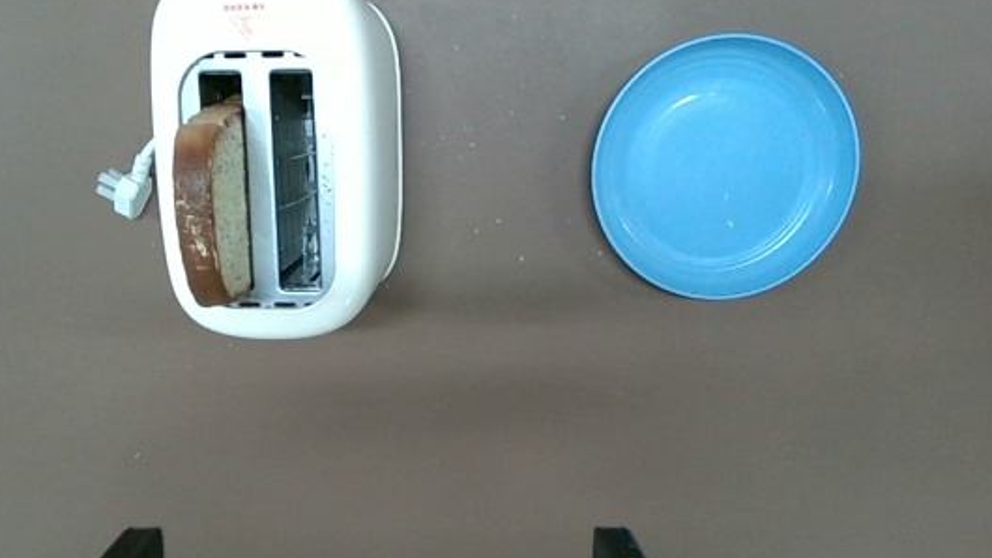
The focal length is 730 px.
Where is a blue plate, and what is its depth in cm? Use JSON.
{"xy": [727, 146], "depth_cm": 55.6}
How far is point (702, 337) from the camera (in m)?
0.59
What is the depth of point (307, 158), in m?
0.45
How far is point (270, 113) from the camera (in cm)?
42.2
